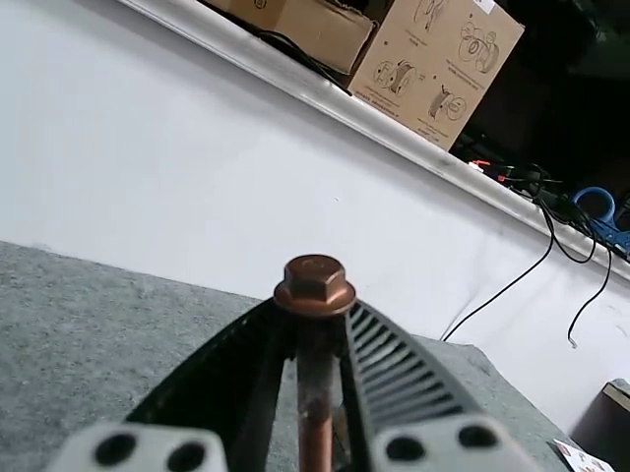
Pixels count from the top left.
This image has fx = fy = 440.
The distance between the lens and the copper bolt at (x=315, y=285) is 10.4 cm.
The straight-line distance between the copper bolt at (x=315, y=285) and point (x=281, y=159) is 41.0 cm.
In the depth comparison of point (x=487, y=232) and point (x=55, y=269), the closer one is point (x=55, y=269).
